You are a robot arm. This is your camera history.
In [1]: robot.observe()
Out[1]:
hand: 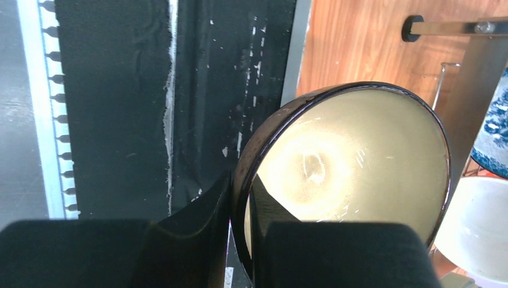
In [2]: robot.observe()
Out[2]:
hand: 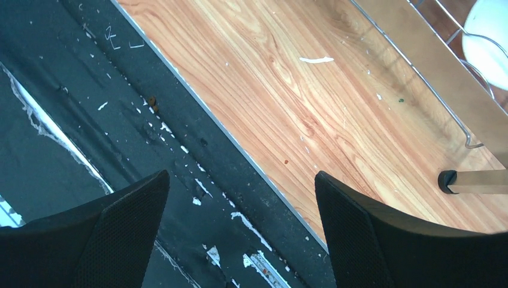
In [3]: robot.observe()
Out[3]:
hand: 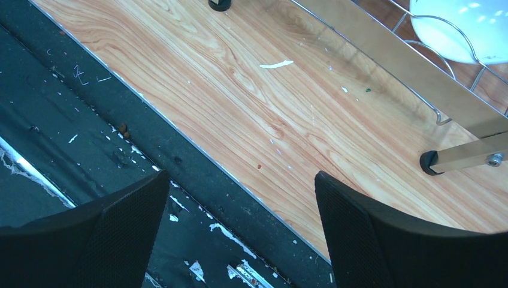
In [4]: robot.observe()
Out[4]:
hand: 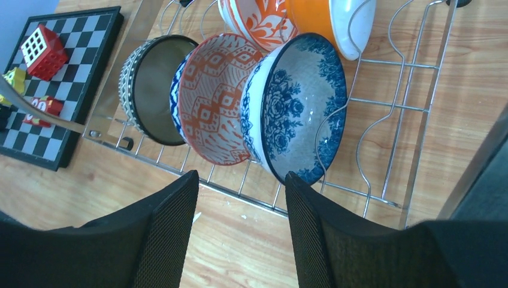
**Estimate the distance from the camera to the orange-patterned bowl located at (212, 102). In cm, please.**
Around 27.4cm

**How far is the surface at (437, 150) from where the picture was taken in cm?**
Around 24.2cm

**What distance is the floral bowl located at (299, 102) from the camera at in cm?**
Around 25.0cm

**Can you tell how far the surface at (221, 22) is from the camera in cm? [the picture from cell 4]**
Around 39.4cm

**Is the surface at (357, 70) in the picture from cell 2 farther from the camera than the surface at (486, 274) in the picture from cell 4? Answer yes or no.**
Yes

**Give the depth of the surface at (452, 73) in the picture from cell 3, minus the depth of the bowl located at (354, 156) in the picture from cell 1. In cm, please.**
8.8cm

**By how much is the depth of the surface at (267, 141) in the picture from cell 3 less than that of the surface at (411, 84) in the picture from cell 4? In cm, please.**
3.6cm

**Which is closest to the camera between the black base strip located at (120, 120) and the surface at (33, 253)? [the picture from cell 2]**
The surface at (33, 253)

